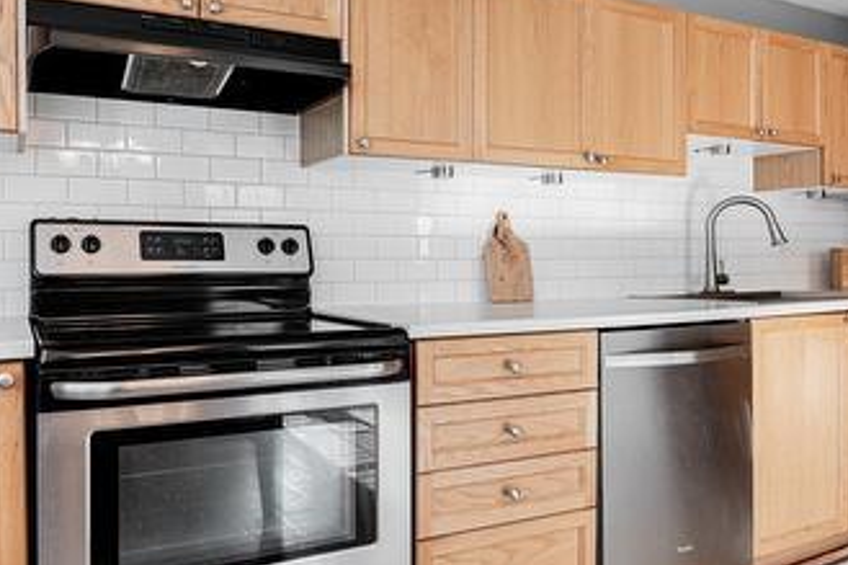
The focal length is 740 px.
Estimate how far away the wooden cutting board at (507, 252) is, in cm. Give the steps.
Opposite edges: (501, 210), (511, 304)
True size ≈ 36.4 cm
Size in the image = √((511 - 501)² + (304 - 210)²) = 95 px
Depth = focal length × true size / size in the image = 740 × 36.4 / 95 = 283.5 cm
